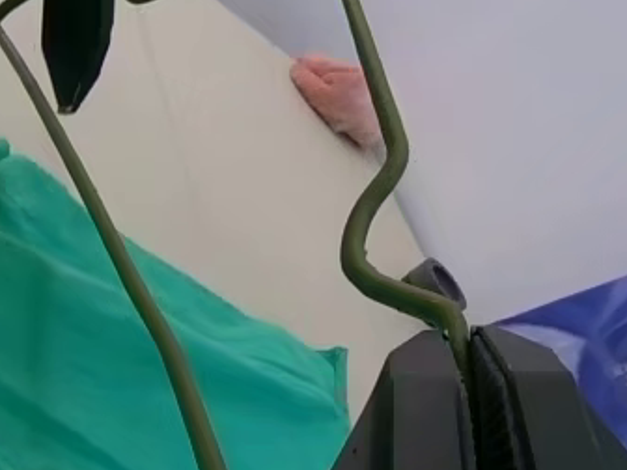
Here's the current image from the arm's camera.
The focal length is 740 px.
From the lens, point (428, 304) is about 12 cm away.
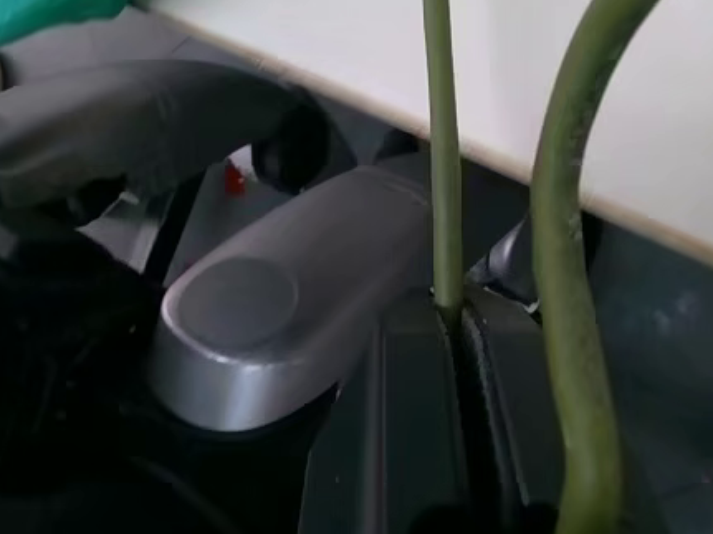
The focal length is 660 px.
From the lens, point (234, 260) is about 31 cm away.
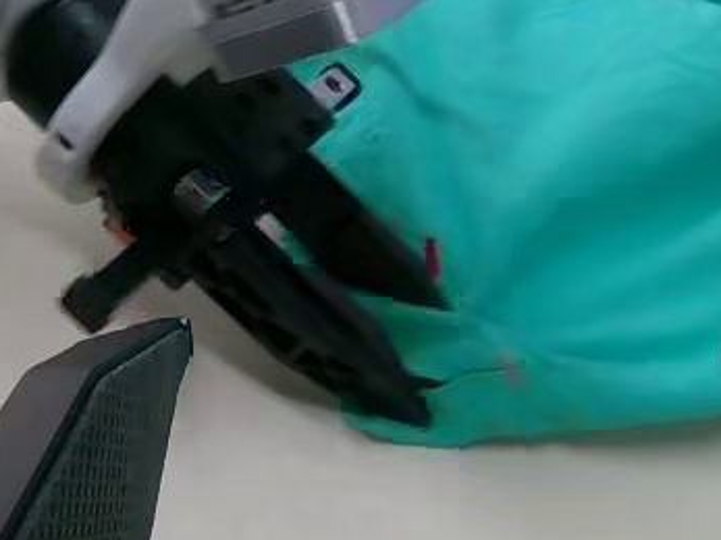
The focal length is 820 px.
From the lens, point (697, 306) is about 23 cm away.
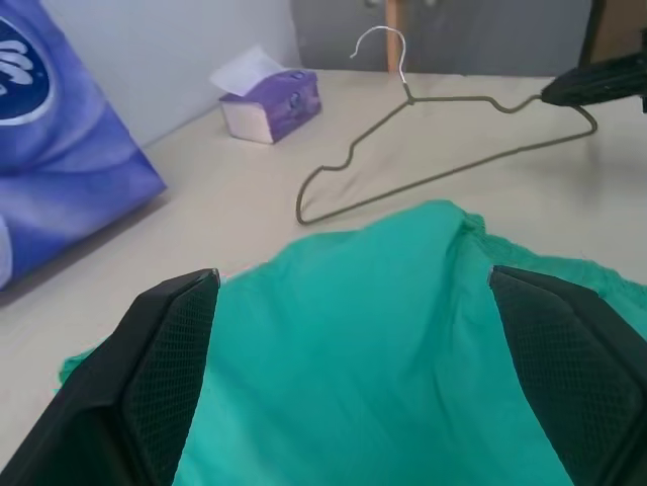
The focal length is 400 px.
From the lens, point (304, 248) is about 32 cm away.
